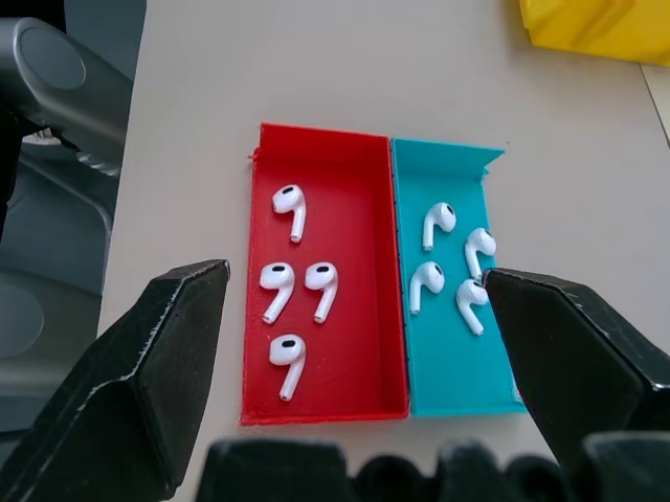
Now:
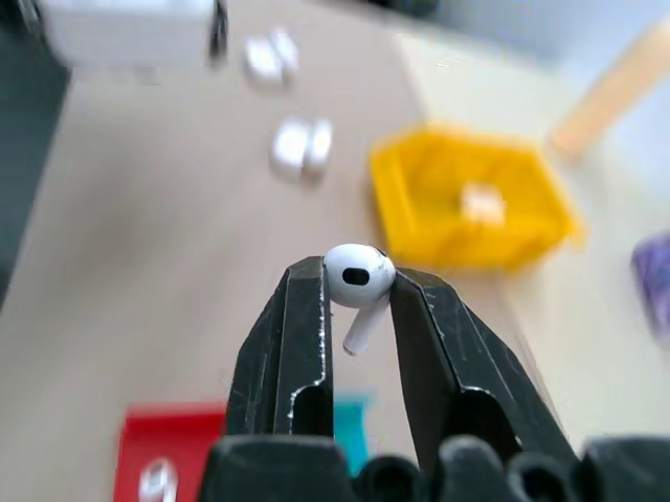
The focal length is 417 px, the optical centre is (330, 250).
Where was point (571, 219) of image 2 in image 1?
out of view
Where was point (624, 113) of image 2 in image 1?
out of view
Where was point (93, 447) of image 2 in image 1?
[233, 170]
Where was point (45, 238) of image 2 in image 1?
out of view
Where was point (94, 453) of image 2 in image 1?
[234, 175]
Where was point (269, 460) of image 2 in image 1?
on the gripper
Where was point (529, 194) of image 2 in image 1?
out of view
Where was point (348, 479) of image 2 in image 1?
on the gripper
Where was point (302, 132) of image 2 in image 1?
out of view
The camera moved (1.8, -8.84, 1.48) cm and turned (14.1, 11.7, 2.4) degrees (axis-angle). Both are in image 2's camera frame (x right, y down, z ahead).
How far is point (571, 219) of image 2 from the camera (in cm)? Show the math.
Match in image 1: out of view, so can't triangulate
Depth by eye ≈ 37.6 cm
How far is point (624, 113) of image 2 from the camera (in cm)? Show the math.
Match in image 1: out of view, so can't triangulate
Depth by eye ≈ 55.0 cm
